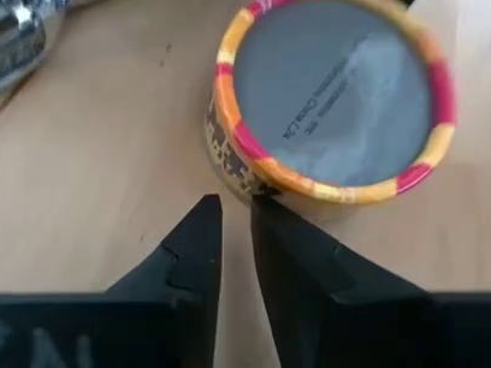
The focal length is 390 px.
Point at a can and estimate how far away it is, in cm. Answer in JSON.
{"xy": [331, 117], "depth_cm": 9.7}
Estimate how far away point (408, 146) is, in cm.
9.6
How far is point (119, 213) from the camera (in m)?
0.114
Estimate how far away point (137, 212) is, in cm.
11.5
